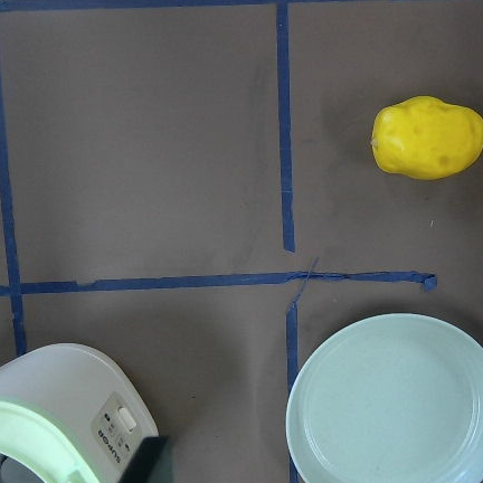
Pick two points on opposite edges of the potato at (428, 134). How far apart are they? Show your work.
Real size ~ 6.4 cm
Opposite edges: (428, 96), (428, 179)
Size in pixels = 179 - 96 = 83 px
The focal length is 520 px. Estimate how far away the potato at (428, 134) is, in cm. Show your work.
Depth = focal length * real size / size in pixels = 520 * 6.4 / 83 = 40.1 cm
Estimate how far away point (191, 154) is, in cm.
44.8
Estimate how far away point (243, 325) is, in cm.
47.2
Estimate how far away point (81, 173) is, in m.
0.447
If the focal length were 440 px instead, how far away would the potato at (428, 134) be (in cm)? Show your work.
Depth = focal length * real size / size in pixels = 440 * 6.4 / 83 = 33.9 cm
